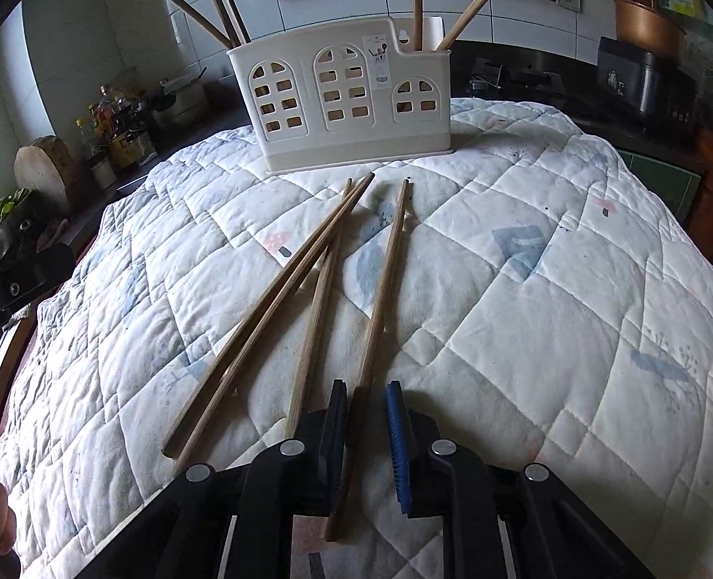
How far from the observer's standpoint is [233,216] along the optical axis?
10.01 inches

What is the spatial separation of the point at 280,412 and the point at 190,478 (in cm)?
7.0

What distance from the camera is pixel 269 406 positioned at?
13.0 cm

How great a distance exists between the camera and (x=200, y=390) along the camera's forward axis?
132mm

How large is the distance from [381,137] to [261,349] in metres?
0.221

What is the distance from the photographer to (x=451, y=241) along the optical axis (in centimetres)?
18.8

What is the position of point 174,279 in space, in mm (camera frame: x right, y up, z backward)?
(-141, 11, -210)

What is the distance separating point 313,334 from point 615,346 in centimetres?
16.1

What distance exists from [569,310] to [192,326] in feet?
0.727

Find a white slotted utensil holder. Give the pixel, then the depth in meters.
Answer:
(343,89), 0.230 meters

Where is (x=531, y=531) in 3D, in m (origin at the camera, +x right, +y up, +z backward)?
(0.039, -0.052, -0.043)

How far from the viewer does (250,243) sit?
0.220m

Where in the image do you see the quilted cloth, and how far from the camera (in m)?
(538, 298), 0.147 m

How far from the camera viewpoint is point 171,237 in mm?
259

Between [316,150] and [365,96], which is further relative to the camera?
[316,150]

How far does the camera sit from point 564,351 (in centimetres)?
12.3

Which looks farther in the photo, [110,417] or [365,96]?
[365,96]

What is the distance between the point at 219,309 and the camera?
17.8 cm
